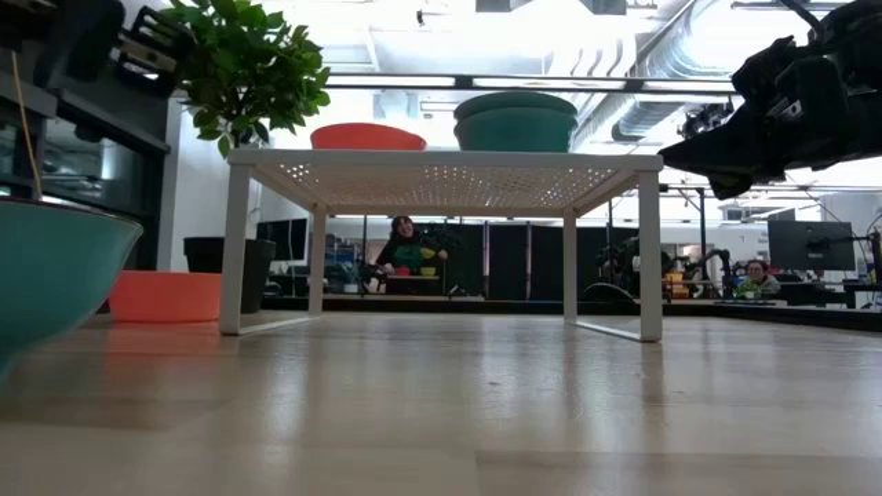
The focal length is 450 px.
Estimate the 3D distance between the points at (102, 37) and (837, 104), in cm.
48.7
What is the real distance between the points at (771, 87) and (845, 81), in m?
0.078
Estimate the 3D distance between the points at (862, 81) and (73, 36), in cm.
58.1
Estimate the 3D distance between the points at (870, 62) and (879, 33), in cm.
2.3
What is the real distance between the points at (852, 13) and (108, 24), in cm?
56.9
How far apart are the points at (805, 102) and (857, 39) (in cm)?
13.5
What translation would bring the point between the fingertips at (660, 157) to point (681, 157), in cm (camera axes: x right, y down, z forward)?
1.3, 0.2, -1.1
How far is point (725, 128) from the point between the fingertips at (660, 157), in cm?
5.5
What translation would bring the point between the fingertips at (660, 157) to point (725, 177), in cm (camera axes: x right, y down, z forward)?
5.8, 1.9, -0.3
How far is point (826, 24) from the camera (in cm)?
40.3
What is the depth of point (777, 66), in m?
0.388
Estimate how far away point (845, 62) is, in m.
0.389
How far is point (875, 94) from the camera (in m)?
0.372
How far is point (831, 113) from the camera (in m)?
0.312
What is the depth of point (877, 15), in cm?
37.3
